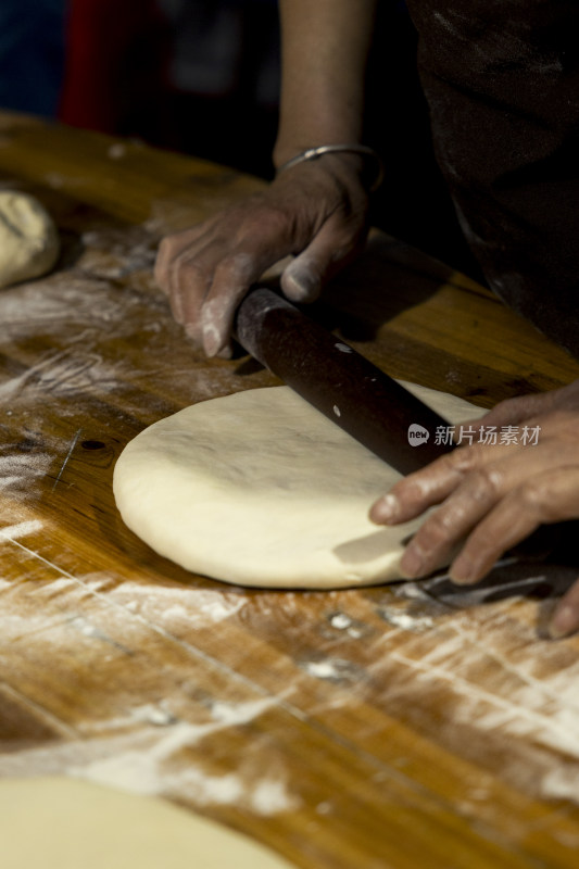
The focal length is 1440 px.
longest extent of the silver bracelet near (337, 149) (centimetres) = 6.5
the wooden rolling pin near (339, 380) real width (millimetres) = 37
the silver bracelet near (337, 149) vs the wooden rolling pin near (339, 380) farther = silver bracelet
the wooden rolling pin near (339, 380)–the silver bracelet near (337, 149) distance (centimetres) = 24.1
